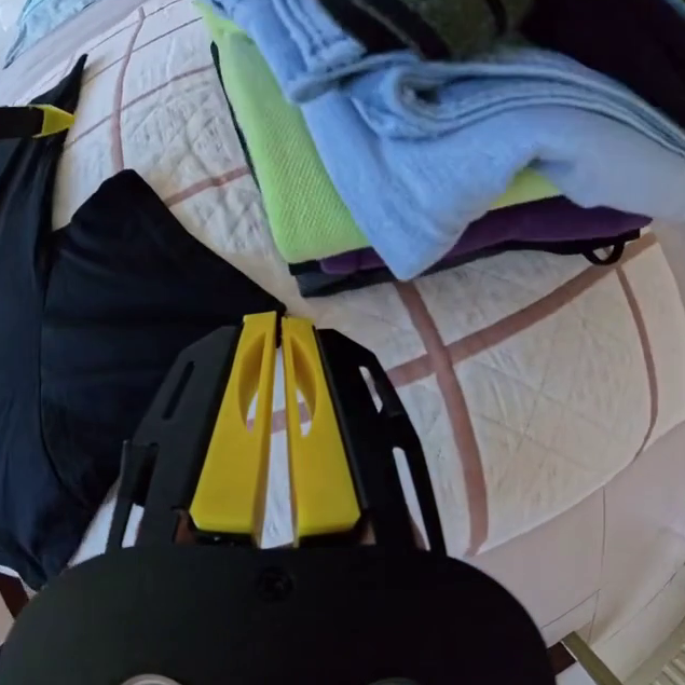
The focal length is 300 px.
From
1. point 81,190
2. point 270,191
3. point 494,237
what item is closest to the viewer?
point 270,191

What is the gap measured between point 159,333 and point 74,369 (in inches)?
3.58

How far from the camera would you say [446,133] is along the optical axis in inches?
2.91

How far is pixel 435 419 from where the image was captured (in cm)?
20.3

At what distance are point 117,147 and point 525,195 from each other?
0.39 meters

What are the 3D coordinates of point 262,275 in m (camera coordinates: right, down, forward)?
(-0.058, -0.050, 0.214)

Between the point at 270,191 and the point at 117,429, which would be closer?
the point at 270,191

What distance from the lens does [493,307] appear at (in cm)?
21.7

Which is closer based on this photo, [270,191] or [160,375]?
[270,191]

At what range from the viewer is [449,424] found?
0.20 m

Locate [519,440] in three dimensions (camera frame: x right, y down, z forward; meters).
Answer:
(0.135, 0.070, 0.203)

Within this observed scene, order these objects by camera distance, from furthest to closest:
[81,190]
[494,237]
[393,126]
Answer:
[81,190] → [494,237] → [393,126]

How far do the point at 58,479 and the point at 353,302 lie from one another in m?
0.30

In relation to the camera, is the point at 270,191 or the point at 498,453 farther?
the point at 498,453

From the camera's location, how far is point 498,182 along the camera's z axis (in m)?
0.08

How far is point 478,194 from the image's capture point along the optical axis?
3.14 inches

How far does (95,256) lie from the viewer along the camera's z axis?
0.20 metres

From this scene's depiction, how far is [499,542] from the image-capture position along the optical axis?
193 mm

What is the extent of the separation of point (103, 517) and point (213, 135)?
379 mm

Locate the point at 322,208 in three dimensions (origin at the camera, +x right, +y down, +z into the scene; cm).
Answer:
(-0.7, -5.4, 11.6)

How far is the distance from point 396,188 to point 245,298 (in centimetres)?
14.9

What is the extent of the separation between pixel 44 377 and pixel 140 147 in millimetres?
257

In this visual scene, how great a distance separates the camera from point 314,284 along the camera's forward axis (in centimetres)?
20.3
